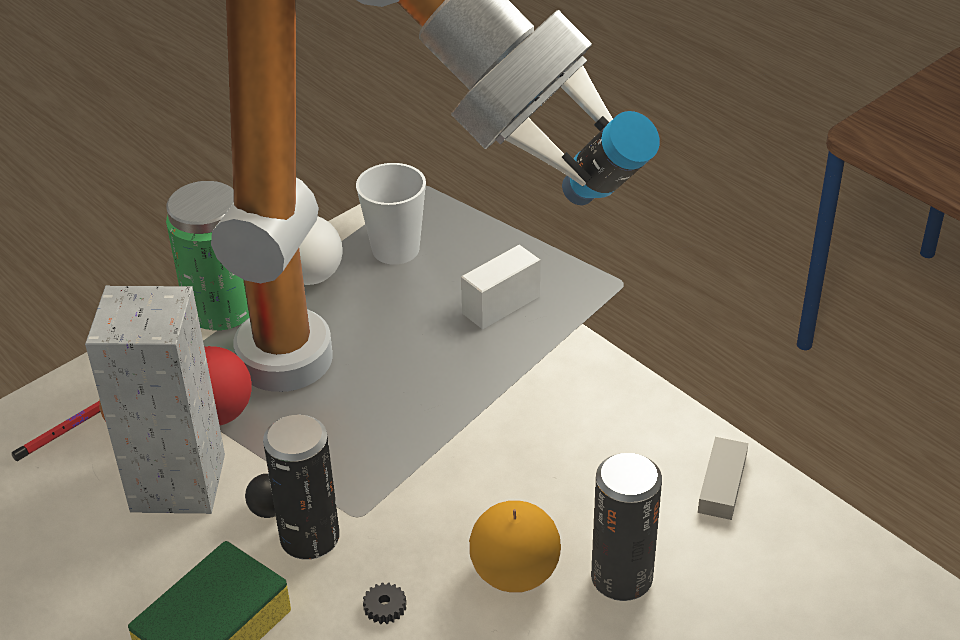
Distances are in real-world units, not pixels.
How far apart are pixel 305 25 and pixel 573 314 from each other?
2231 mm

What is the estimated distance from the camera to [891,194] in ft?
9.996

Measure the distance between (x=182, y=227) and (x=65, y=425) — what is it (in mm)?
219

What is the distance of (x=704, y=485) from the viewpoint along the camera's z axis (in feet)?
4.380

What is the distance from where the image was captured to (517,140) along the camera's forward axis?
1.181m

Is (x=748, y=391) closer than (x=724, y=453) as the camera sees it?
No

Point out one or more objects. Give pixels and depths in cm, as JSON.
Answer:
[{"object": "block", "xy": [500, 286], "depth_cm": 150.4}, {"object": "bottle", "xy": [613, 157], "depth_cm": 116.1}]

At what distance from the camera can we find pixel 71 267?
2923 millimetres

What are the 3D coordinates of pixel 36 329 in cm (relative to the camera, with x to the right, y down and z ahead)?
(-83.0, 1.8, 278.9)

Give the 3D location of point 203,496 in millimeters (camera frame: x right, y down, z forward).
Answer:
(-247, 157, 1330)

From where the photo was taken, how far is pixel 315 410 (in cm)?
144.1

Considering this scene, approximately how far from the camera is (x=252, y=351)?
145.4 centimetres

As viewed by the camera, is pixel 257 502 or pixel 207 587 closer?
pixel 207 587

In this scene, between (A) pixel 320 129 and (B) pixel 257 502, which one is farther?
(A) pixel 320 129

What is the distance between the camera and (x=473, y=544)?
124.9 cm

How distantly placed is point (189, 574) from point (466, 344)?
39.6 cm

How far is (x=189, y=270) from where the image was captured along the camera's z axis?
1.474 metres

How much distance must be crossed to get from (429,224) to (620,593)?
552mm
